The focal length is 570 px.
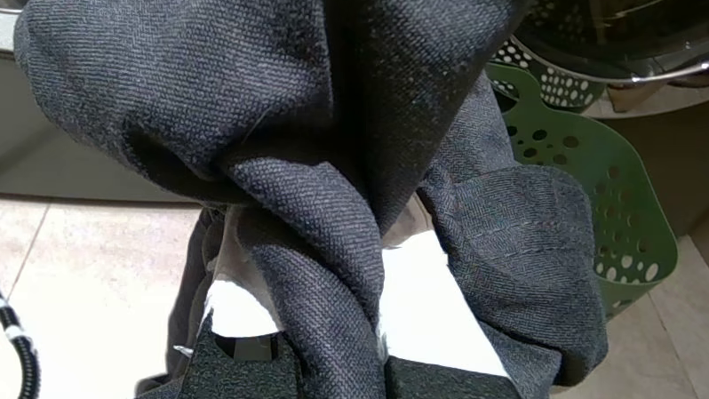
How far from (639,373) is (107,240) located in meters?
0.817

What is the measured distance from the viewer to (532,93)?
29.16 inches

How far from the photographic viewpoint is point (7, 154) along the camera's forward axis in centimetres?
79.4

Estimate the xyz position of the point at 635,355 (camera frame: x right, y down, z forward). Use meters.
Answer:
(0.410, 0.231, 0.908)

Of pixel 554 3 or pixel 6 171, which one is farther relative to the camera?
pixel 6 171

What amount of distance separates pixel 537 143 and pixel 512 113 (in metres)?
0.061

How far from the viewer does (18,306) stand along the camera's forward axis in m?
0.751

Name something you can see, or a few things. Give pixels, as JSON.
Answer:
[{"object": "dark blue-grey garment", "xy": [278, 41]}]

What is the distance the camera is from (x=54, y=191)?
0.857 meters

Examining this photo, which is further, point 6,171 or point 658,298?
point 658,298

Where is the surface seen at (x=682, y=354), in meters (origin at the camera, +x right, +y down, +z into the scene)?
(0.483, 0.231, 0.925)

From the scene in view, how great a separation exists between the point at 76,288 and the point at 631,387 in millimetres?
806

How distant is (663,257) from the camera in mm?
642

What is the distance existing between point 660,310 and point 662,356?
8.9cm

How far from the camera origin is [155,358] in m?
0.740

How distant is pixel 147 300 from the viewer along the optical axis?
799mm

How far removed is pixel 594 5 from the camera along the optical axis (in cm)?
68.3

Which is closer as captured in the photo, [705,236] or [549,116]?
[549,116]
